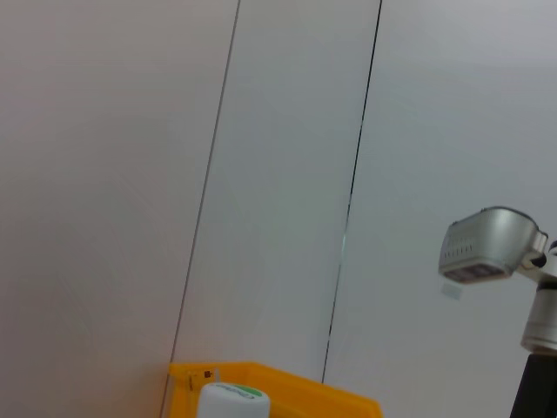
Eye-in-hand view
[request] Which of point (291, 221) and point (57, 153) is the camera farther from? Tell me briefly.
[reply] It would be point (291, 221).
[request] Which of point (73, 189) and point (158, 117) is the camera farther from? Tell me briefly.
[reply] It would be point (158, 117).
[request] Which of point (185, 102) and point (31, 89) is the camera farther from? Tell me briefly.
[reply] It would be point (185, 102).
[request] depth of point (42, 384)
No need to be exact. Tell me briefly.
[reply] Maybe 460 mm.
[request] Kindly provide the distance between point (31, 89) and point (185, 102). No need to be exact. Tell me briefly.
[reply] My estimate is 185 mm.
